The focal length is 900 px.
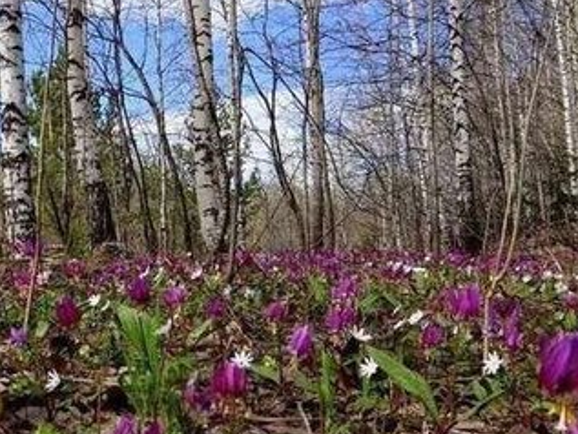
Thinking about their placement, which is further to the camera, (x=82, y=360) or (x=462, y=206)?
(x=462, y=206)

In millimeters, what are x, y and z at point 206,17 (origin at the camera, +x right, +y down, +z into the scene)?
(-942, -2293, 10327)

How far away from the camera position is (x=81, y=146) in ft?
40.4

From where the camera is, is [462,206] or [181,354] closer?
[181,354]

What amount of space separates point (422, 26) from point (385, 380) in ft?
56.7

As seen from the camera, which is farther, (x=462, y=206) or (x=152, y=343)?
(x=462, y=206)

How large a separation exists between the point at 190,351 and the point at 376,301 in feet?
3.96

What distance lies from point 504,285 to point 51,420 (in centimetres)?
297

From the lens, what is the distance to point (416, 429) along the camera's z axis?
220cm

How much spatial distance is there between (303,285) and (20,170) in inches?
206

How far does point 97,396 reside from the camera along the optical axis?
219 cm

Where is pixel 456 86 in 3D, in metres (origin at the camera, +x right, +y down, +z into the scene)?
(2.22, -1.73, 11.94)

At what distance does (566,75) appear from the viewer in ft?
55.4

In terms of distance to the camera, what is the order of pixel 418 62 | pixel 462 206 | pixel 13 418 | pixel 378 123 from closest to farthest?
pixel 13 418
pixel 462 206
pixel 418 62
pixel 378 123

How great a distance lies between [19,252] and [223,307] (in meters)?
3.85

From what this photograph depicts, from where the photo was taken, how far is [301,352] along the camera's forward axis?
7.08ft

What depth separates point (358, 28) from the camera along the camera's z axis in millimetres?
16600

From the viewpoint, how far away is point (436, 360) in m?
2.81

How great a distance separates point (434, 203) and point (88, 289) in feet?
22.5

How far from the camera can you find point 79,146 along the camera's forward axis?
41.4ft

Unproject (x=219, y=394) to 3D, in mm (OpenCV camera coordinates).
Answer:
(-125, 320, 1640)

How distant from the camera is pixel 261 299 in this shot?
407cm

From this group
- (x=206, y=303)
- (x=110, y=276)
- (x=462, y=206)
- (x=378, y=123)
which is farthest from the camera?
(x=378, y=123)
